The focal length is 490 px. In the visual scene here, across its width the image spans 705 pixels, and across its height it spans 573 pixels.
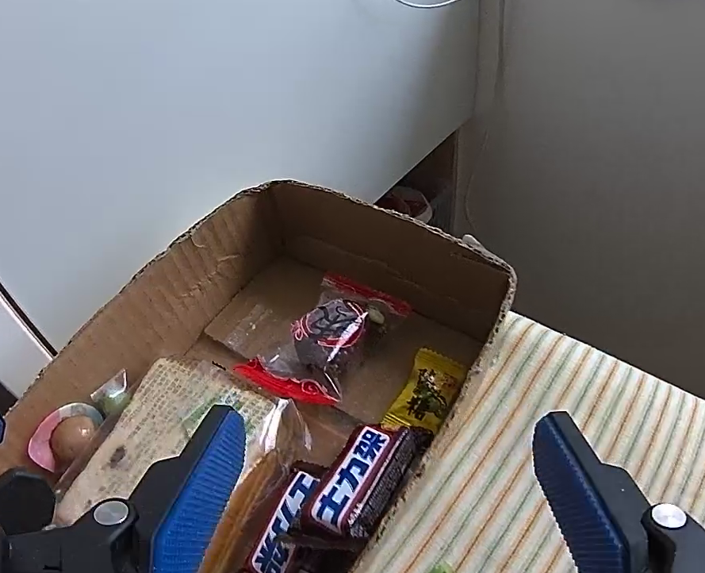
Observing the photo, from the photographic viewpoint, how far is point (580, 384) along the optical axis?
0.241 metres

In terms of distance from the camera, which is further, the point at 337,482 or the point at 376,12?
the point at 376,12

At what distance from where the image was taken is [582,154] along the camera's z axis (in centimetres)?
60.3

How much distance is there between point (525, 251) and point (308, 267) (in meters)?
0.571

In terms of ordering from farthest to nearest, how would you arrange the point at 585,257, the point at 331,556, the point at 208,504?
the point at 585,257
the point at 331,556
the point at 208,504

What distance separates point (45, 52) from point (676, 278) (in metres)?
0.766

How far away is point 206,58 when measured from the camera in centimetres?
30.0

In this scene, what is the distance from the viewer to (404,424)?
8.90 inches

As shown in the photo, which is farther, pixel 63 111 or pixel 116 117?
pixel 116 117

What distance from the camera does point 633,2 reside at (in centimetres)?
42.4

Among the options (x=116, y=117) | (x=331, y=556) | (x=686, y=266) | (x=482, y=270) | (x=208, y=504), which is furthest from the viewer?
(x=686, y=266)

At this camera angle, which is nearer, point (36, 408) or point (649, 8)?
point (36, 408)

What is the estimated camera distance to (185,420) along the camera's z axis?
21.4cm

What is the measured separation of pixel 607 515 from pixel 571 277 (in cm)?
75.3

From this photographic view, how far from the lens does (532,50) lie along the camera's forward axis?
1.823 feet

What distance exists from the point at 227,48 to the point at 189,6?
0.048 meters

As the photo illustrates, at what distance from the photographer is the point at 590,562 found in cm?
7.0

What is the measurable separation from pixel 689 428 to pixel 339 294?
213 millimetres

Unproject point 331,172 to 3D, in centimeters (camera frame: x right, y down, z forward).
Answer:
(-2.1, -11.3, 47.8)

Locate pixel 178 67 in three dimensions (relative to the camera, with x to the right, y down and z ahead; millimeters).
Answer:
(-116, -144, 285)

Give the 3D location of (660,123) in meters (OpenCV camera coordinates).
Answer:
(0.378, -0.204, 0.493)

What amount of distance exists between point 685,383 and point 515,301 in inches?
14.07

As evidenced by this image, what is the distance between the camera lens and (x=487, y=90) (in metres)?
0.644
